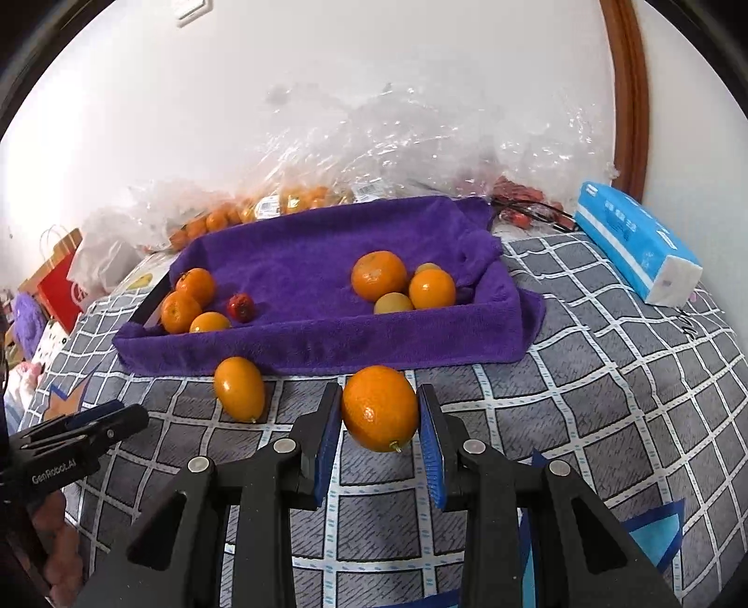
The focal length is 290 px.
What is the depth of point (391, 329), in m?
0.163
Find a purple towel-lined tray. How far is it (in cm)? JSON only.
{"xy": [294, 262], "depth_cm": 29.0}
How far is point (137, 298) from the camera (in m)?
0.306
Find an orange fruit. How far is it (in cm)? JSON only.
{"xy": [380, 404], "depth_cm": 10.0}
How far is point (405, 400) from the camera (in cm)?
10.3
